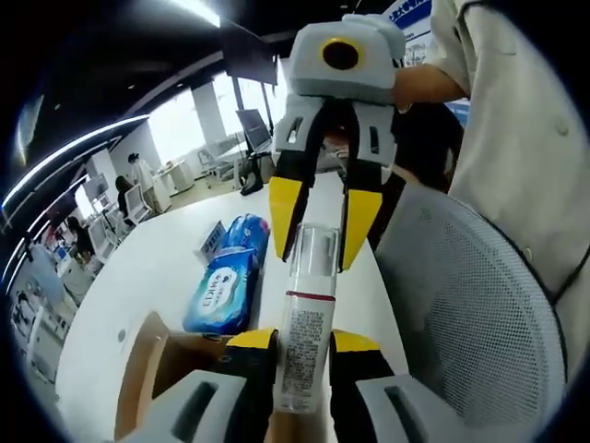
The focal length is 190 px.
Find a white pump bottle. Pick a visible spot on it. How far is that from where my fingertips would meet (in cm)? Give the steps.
Where the fingertips would meet: at (300, 315), depth ≈ 12.4 cm
White pump bottle: at (303, 318), depth ≈ 9.5 cm
Forward = object depth − fingertip depth = 9.5 − 12.4 = -2.9 cm
Right of the fingertips ≈ 0.2 cm
Down from the fingertips ≈ -1.0 cm
Total distance = √(forward² + right² + down²) = √((-2.9)² + 0.2² + (-1.0)²) = 3.1 cm
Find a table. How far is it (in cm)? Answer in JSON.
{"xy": [157, 268], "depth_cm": 46.6}
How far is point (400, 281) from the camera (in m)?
0.29
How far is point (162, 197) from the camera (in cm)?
294.0
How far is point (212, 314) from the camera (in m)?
0.27
